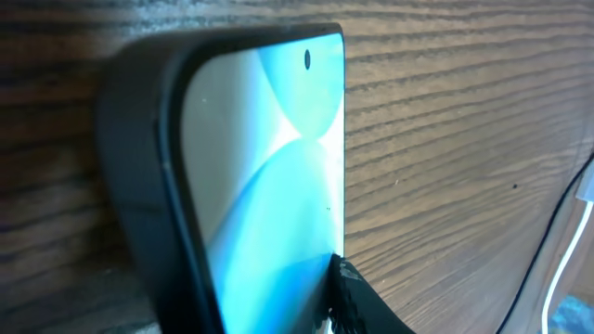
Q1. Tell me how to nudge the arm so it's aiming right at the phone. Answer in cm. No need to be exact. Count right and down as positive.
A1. (-1, -6)

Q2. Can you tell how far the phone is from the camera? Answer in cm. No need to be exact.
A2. 6

